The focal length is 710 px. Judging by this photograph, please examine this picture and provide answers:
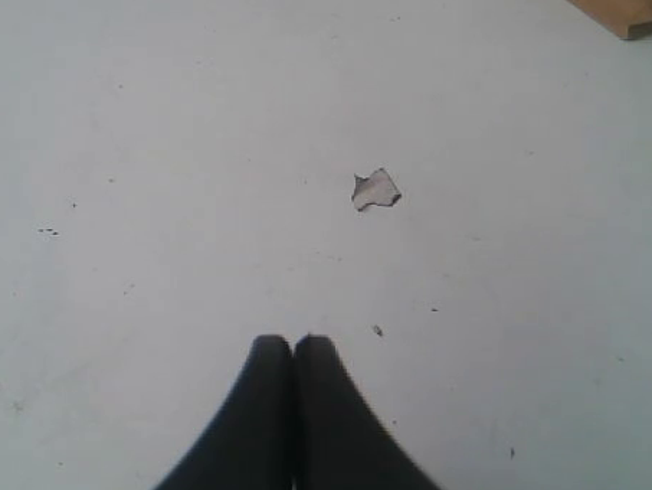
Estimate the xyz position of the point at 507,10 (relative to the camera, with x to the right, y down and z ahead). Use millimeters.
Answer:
(97, -126, 383)

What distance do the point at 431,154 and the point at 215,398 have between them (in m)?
0.144

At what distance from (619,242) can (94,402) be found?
0.205 m

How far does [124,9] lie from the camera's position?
0.400 m

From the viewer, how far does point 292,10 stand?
39.2 centimetres

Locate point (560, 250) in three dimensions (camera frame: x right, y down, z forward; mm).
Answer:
(90, 2, 282)

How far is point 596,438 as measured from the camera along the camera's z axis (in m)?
0.236

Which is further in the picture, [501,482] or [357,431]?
[501,482]

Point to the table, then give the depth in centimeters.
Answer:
[114,101], 35.0 centimeters

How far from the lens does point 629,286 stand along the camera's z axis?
0.270 meters

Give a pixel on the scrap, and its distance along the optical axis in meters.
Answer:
[374,188], 0.307 meters

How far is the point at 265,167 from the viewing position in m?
0.317

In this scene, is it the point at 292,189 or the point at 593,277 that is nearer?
the point at 593,277

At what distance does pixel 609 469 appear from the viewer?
0.230 metres

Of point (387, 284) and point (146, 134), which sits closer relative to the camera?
point (387, 284)

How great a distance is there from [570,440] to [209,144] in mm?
193

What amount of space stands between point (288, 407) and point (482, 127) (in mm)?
257

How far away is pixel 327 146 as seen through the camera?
324 millimetres

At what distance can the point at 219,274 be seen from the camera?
0.923 feet
